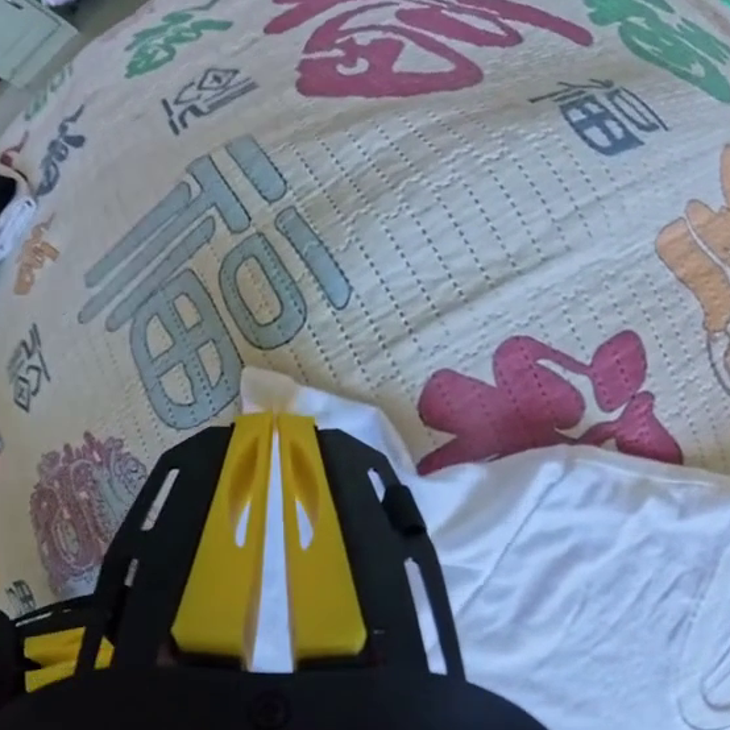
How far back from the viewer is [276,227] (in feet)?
0.612

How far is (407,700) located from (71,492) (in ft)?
0.889

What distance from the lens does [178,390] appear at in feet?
0.621

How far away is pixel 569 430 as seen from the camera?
15.7 centimetres

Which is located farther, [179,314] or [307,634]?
[179,314]

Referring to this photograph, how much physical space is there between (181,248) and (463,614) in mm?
251

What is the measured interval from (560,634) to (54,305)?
0.389m

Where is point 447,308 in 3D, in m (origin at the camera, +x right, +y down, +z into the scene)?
(0.038, -0.026, 0.169)

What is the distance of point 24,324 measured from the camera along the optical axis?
0.221 meters

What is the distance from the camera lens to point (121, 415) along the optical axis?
19.4cm

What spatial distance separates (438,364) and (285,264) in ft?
0.294

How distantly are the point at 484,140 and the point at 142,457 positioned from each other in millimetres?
260

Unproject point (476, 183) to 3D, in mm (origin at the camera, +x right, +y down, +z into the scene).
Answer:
(57, -88, 171)

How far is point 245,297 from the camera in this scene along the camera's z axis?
187 mm

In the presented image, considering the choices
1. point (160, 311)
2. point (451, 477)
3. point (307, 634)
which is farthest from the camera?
point (160, 311)

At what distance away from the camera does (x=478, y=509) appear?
15.5 cm

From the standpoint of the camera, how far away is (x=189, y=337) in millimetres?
191

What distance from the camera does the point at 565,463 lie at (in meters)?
0.152

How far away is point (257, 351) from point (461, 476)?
0.379 ft

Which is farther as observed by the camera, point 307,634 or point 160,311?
point 160,311

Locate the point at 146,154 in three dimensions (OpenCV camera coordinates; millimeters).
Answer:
(-141, -156, 211)

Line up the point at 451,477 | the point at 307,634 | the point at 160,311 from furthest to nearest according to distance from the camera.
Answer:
1. the point at 160,311
2. the point at 451,477
3. the point at 307,634

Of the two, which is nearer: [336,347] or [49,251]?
[336,347]
